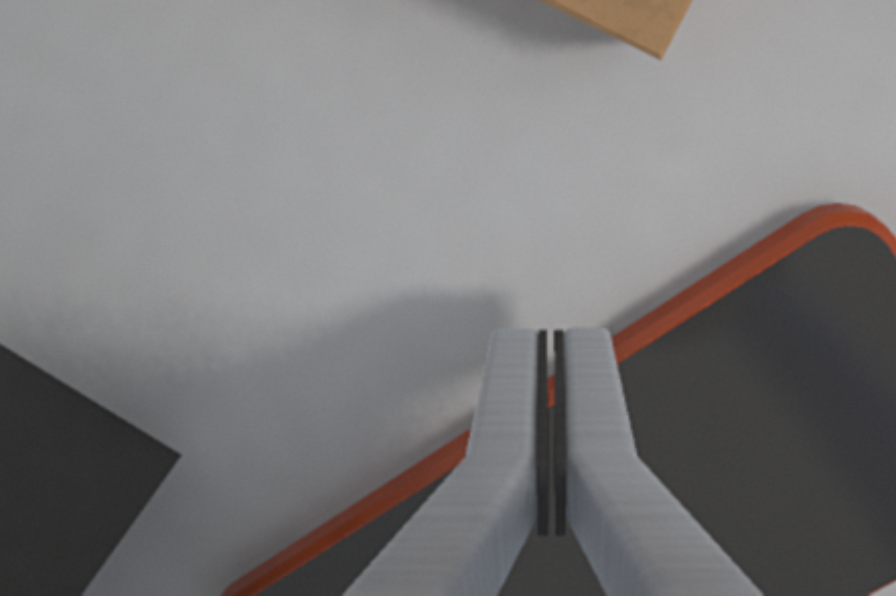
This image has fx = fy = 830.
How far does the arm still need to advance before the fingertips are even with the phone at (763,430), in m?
0.006
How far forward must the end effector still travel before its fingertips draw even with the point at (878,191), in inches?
0.9
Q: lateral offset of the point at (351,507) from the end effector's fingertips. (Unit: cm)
left by 3.9
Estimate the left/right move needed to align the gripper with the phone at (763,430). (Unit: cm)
right by 3.8
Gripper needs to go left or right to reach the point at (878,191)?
right
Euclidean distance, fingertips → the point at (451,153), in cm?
3.9
